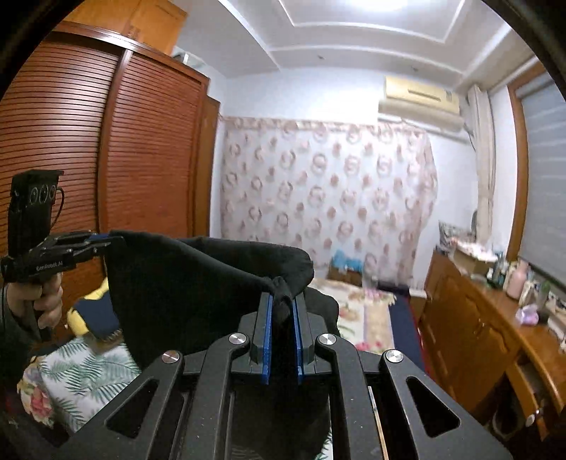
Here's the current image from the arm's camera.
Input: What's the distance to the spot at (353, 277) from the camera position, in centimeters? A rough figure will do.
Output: 189 centimeters.
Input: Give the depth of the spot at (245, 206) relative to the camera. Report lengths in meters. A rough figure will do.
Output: 2.32 meters.
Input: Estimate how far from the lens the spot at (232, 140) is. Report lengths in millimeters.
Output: 2190 millimeters.
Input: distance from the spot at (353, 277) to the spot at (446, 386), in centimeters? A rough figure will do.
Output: 125 centimeters.
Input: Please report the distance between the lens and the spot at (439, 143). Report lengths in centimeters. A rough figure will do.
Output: 157 centimeters.
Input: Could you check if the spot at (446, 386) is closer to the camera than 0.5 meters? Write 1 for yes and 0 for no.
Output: 0
